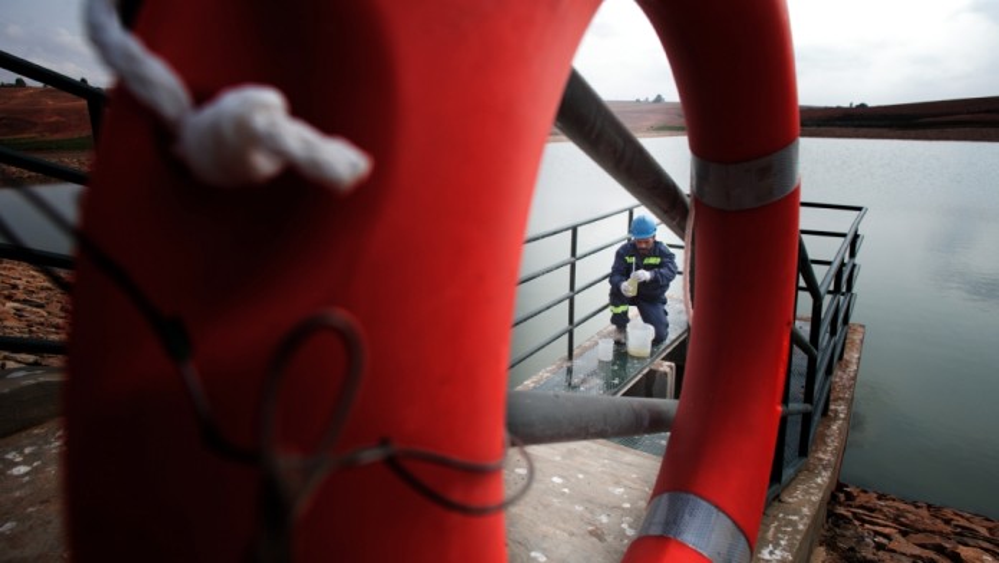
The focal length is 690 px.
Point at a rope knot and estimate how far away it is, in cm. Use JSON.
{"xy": [261, 142], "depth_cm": 24.0}
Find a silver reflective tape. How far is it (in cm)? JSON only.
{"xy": [745, 180], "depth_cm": 62.5}
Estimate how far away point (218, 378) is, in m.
0.27
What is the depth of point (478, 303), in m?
0.31
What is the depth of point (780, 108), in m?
0.60
